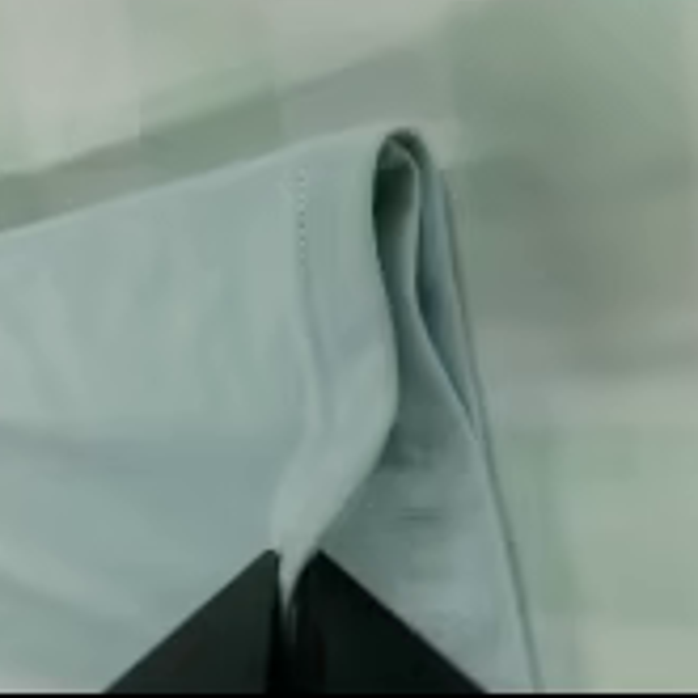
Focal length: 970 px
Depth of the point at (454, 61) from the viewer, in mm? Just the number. 180
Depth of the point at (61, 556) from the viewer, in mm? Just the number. 246
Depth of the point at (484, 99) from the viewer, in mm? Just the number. 178
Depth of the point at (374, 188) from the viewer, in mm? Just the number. 190
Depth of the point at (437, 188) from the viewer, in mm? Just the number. 185
